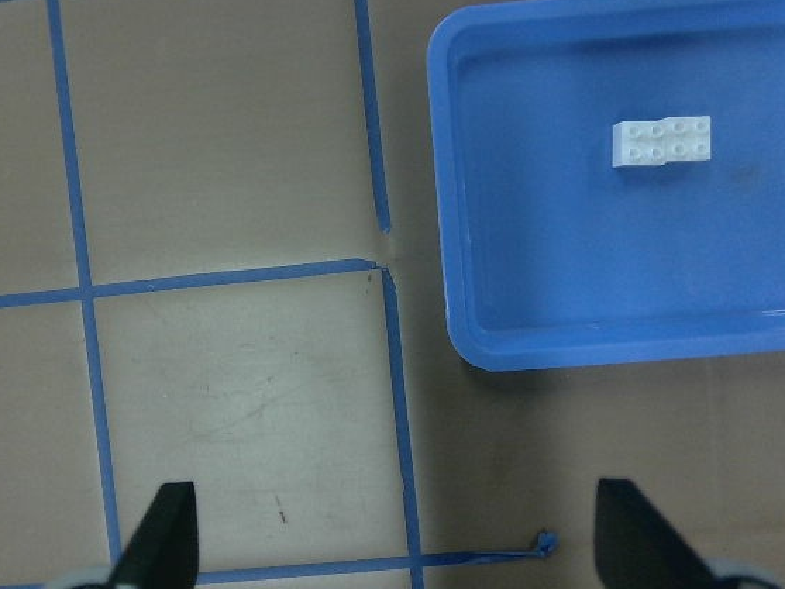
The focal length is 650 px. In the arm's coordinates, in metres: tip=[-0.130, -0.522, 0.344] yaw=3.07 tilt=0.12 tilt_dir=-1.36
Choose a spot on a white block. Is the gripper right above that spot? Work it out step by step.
White block: at (672, 138)
Spot straight below the gripper: (384, 326)
Gap right in the picture ≈ 0.213 m
Gap up in the picture ≈ 0.136 m
Picture right, in the arm's axes = (cos(yaw), sin(yaw)) = (cos(3.07), sin(3.07)) = (-0.997, 0.072)
Picture up, in the arm's axes = (-sin(yaw), cos(yaw)) = (-0.072, -0.997)
Move = gap right × picture right + gap up × picture up = 0.213 × (-0.997, 0.072) + 0.136 × (-0.072, -0.997) = (-0.222, -0.120) m
New position = tip + move = (-0.130, -0.522) + (-0.222, -0.120) = (-0.352, -0.642) m
Distance to move = √((-0.222)² + (-0.120)²) = 0.252 m
Lined up (within 0.02 m)? 0.252 ≥ 0.02, so no
